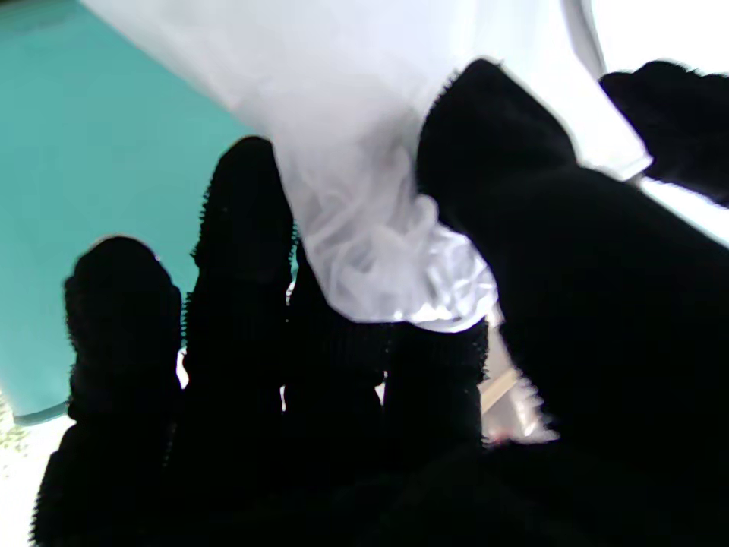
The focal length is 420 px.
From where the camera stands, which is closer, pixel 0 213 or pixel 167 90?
pixel 0 213

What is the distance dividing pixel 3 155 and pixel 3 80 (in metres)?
0.03

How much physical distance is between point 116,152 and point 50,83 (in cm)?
3.3

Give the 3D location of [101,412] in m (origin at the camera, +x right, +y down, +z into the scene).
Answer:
(-0.056, 0.029, 0.082)

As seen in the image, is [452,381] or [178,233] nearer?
[452,381]

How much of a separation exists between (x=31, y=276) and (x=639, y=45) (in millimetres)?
1288

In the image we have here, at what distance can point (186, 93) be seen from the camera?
0.17 meters

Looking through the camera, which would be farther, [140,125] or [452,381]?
[140,125]

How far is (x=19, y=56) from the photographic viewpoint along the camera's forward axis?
138 millimetres

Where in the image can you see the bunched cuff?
[375, 251]

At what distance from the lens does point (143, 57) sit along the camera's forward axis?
0.16 m

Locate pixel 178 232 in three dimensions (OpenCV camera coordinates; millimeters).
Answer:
(-78, -17, 165)

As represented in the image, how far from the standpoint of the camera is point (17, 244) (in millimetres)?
139

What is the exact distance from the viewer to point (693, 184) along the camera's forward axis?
18.8 centimetres

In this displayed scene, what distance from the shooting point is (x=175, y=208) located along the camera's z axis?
165 mm

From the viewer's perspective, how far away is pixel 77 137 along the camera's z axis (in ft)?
0.48

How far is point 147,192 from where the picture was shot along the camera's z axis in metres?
0.16

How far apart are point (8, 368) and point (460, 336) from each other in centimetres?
16.9
